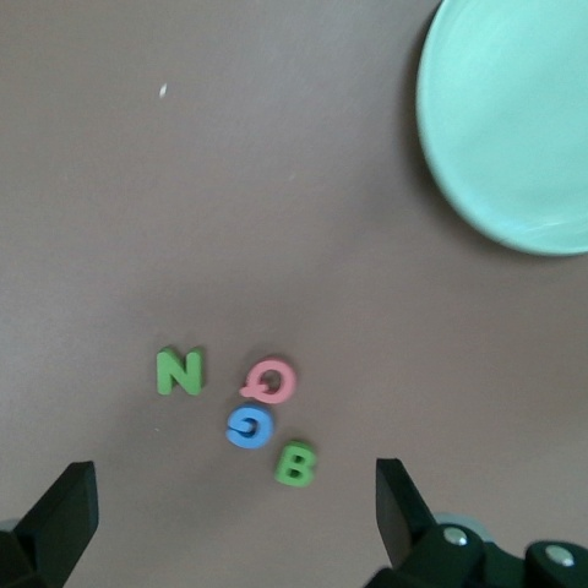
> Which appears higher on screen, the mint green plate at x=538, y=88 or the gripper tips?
The mint green plate at x=538, y=88.
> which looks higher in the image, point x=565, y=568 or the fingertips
The fingertips.
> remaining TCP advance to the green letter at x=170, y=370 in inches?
6.5 inches.
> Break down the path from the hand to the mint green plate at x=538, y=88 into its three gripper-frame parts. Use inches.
7.2 inches to the right; 6.9 inches up; 6.0 inches forward.
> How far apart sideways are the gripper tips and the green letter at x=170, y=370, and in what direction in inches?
2.1 inches to the left.
